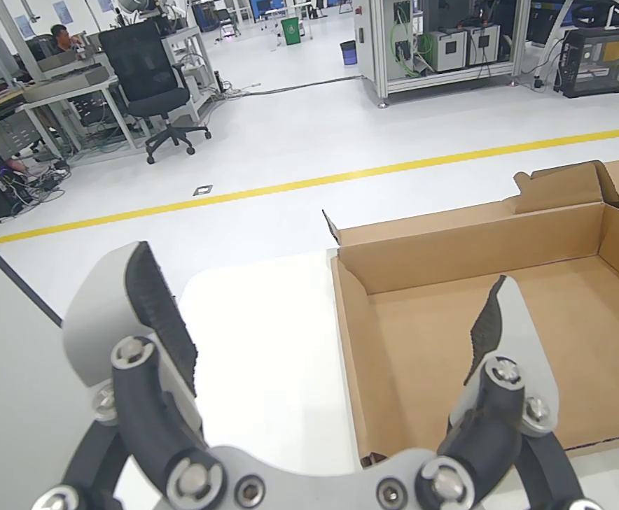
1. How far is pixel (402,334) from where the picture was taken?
Pixel (402,334) sits about 13.8 inches away.
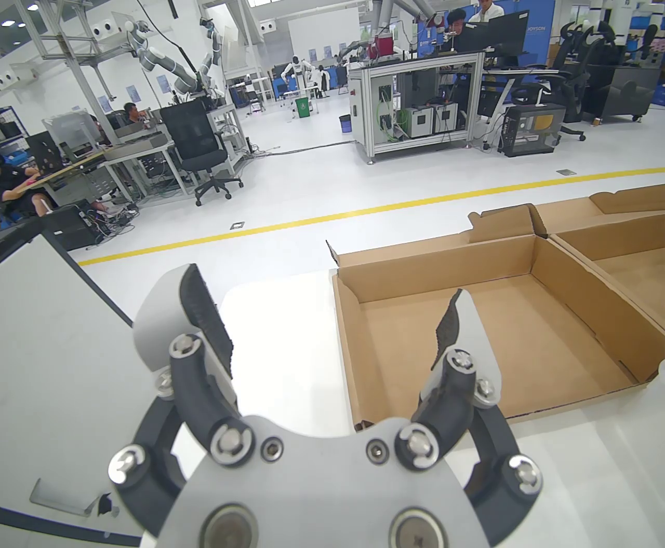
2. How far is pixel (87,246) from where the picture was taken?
Pixel (87,246) sits about 104.3 inches away.
